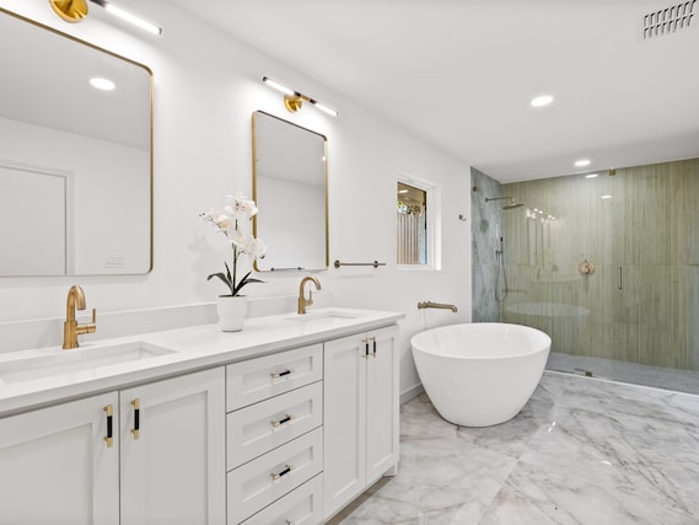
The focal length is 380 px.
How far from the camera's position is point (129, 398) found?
988mm

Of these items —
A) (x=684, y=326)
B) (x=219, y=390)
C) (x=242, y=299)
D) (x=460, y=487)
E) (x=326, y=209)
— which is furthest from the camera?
(x=684, y=326)

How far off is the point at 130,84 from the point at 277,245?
3.30ft

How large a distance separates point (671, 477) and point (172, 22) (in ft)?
11.4

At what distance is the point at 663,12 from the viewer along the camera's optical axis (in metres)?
1.83

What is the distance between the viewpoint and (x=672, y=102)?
2758 millimetres

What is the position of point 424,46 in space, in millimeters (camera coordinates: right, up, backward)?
(399, 1163, -2055)

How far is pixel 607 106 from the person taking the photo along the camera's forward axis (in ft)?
9.26

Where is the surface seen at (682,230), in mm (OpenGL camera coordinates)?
(3336, 322, -3961)

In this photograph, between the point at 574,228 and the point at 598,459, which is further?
the point at 574,228

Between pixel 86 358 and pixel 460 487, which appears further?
pixel 460 487

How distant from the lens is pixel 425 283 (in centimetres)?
350

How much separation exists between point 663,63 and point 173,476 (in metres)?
3.13

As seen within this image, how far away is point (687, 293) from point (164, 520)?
15.9 feet

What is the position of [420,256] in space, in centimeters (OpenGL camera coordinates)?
(68, 6, -368)

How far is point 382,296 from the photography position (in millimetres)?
2938

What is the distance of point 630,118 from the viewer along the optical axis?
3048mm

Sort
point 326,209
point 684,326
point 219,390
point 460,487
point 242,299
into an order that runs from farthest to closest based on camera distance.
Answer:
point 684,326 → point 326,209 → point 460,487 → point 242,299 → point 219,390

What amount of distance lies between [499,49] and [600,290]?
334 cm

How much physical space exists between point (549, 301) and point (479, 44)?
3458mm

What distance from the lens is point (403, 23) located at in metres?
1.87

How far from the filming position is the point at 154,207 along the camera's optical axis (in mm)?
1593

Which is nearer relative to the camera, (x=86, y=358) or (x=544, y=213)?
(x=86, y=358)
